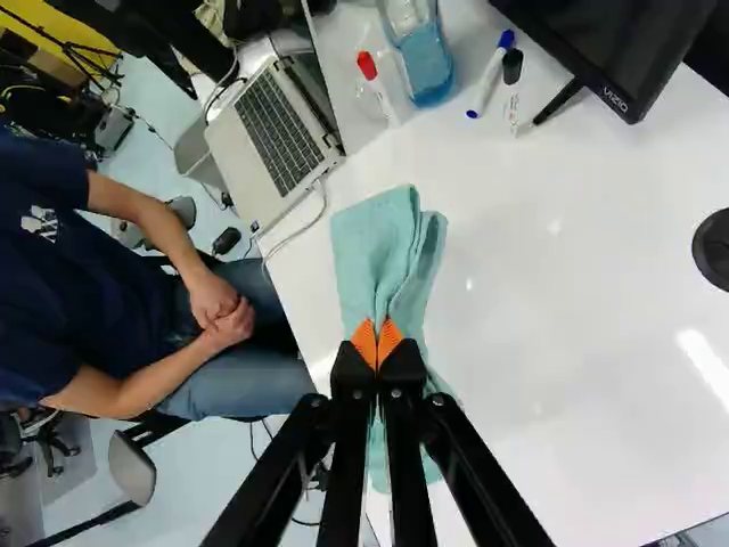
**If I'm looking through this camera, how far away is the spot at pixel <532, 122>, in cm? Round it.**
~34 cm.

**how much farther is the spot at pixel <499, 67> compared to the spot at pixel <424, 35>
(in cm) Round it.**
~6 cm.

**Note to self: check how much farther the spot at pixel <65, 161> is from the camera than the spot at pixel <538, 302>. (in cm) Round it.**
~23 cm.

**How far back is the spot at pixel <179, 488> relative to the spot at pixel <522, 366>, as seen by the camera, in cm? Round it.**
~127 cm.

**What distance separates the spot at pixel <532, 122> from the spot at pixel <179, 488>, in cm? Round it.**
~232 cm.

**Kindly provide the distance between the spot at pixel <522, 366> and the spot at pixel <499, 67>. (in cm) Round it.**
~39 cm.

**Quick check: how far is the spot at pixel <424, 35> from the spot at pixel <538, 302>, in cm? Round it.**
~33 cm.

